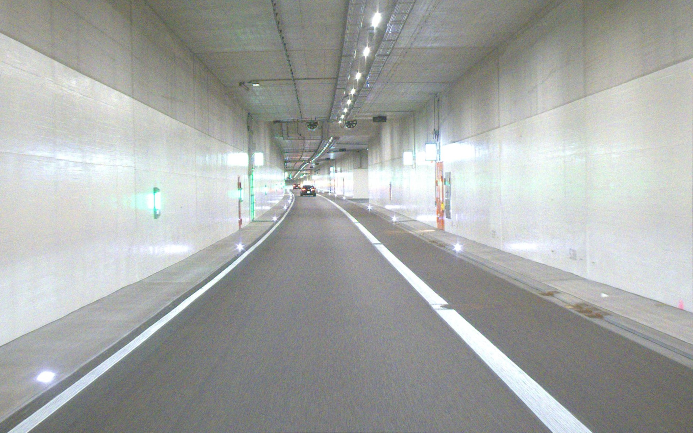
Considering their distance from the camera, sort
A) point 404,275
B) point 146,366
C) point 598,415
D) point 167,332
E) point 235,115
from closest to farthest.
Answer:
1. point 598,415
2. point 146,366
3. point 167,332
4. point 404,275
5. point 235,115

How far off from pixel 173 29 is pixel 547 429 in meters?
18.2

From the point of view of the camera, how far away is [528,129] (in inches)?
1097

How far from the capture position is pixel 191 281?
19993mm

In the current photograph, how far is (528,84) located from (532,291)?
10.0 m

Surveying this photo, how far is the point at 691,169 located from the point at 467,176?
2570 cm

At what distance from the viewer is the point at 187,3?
2253 centimetres

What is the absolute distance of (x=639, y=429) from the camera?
25.7 feet

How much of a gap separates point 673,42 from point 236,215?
24.7 m

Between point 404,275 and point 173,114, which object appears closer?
point 404,275

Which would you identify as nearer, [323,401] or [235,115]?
[323,401]

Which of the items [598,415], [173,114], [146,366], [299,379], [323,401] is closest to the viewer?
[598,415]

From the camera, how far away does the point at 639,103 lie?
57.7 ft

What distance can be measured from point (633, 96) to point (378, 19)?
28.5 feet

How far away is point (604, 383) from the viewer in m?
9.74

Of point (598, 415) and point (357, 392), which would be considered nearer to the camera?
point (598, 415)

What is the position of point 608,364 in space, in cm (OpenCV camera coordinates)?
(232, 132, 1083)

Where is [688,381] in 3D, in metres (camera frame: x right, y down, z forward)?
(2.73, 1.33, 9.79)

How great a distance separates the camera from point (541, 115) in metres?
25.9

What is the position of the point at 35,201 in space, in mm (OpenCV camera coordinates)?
(-3225, -109, 12901)

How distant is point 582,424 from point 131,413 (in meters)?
3.02

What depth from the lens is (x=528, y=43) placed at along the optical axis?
90.4 feet

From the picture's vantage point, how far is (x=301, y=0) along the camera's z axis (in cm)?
2273
